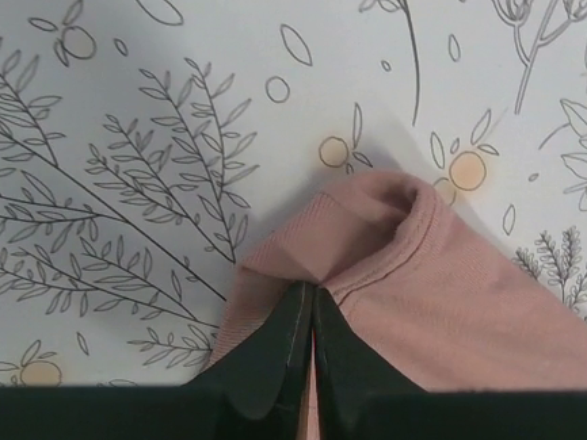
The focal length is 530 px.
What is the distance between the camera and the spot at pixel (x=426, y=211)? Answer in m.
0.142 meters
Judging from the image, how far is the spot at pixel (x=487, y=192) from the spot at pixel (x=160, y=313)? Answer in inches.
4.0 inches
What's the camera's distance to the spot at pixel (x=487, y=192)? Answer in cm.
15.8 centimeters
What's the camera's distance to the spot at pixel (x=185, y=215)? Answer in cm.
13.6 centimeters
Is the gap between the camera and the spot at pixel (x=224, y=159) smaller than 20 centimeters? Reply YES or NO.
YES
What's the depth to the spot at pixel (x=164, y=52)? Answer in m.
0.122 meters
